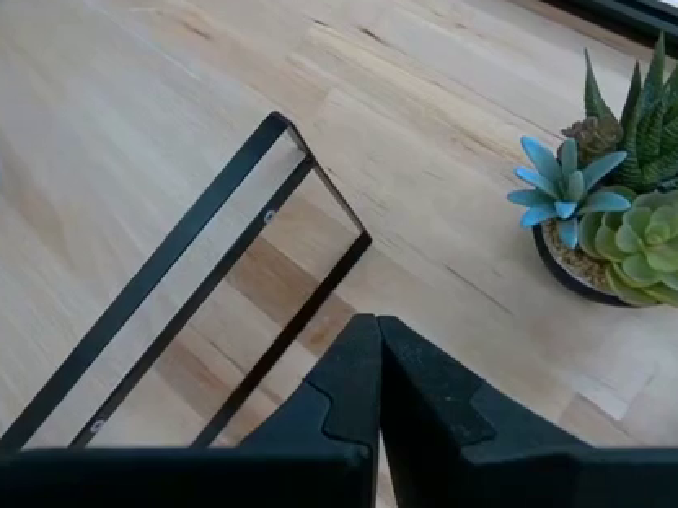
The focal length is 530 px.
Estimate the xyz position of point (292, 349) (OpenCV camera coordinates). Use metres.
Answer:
(-0.033, 0.068, 0.380)

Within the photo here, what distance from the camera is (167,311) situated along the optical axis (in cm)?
25.5

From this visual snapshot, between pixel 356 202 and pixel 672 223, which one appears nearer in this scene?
pixel 672 223

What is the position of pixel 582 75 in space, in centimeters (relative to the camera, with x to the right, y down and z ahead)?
(17.5, -12.8, 37.9)

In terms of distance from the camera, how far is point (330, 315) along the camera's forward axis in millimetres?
379

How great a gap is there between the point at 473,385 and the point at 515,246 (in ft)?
1.000

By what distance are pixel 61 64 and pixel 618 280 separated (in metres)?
0.334

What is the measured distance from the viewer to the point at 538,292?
1.146ft

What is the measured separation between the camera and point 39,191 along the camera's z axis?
0.926 ft

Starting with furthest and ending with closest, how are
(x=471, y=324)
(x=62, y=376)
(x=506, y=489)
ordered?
(x=471, y=324), (x=62, y=376), (x=506, y=489)

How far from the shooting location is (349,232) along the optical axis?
39.2 cm

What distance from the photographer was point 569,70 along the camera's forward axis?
0.383 m

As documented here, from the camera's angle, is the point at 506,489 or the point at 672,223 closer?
the point at 506,489

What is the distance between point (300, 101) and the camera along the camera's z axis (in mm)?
431

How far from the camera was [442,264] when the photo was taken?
0.369m

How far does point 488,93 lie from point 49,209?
1.002 ft

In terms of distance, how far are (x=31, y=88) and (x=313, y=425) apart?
0.323m

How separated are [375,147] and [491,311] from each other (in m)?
0.149

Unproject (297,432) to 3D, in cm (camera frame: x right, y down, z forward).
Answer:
(-0.5, 2.0, 6.0)

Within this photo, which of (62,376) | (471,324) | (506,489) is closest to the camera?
(506,489)

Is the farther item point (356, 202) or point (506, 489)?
point (356, 202)

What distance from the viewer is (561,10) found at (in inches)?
15.59

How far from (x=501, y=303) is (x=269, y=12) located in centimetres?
32.0
